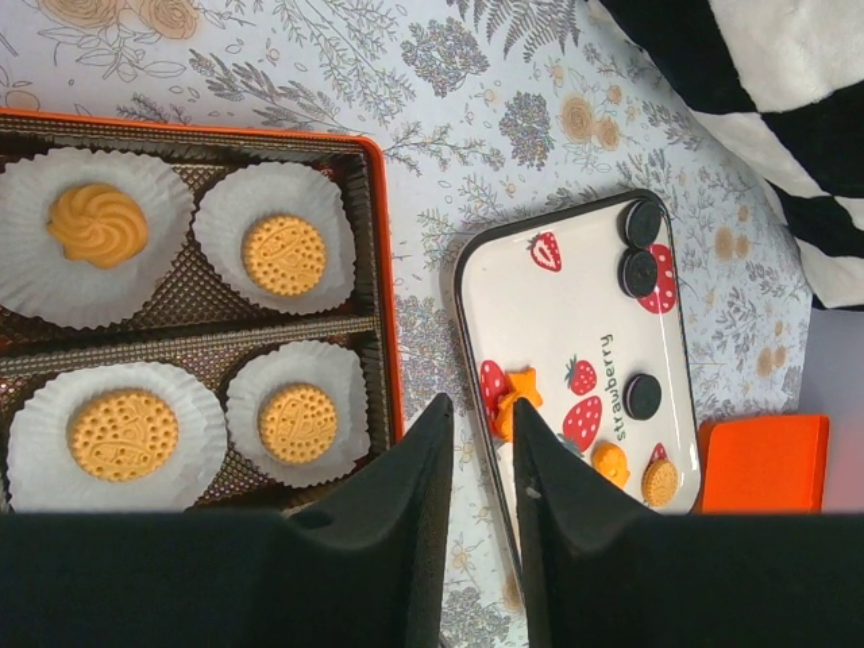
Q: Which side of the round golden cookie near (122, 428) is its near side to the gripper, right or left, as the camera sees it?
A: right
Q: If you guide a person sharing the camera's view toward the round golden cookie near (122, 428) by clock directions, with 12 straight ahead, is it closer to 9 o'clock or 3 o'clock?
A: 9 o'clock
